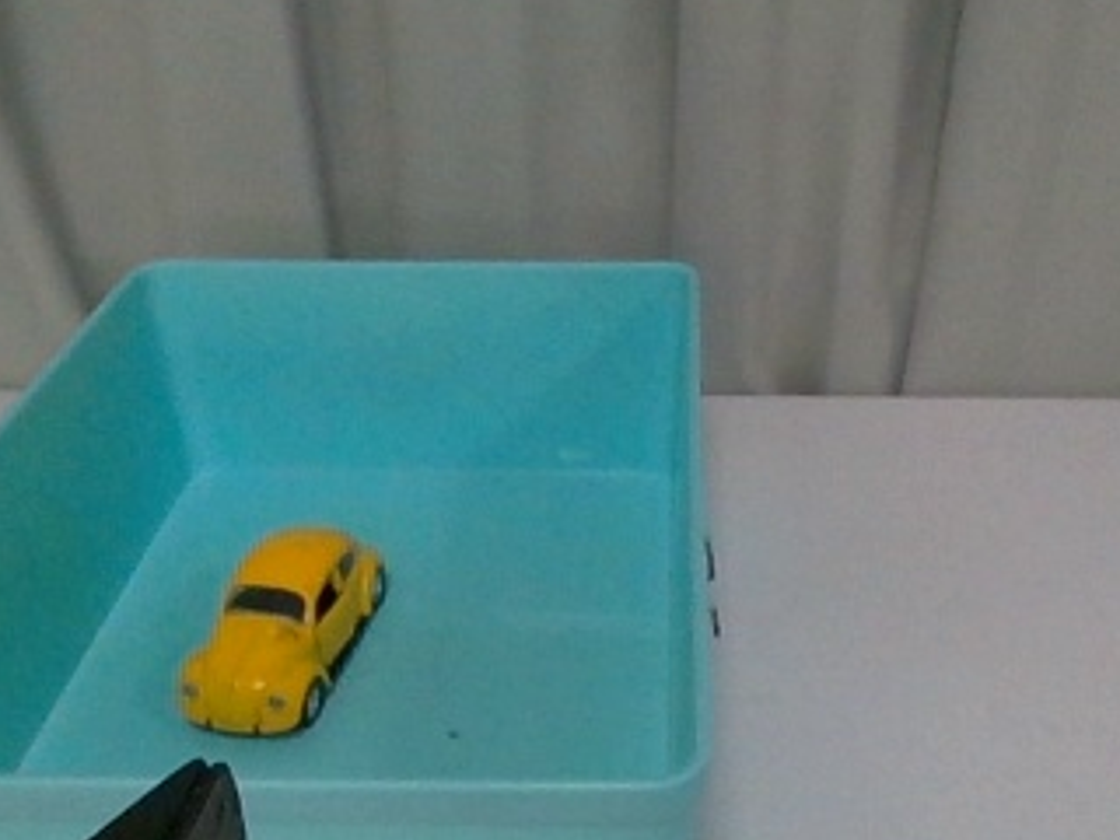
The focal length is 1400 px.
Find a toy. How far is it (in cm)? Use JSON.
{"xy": [285, 628], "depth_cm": 47.4}
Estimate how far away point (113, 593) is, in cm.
54.6
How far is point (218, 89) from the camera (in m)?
0.58
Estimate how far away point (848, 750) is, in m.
0.48
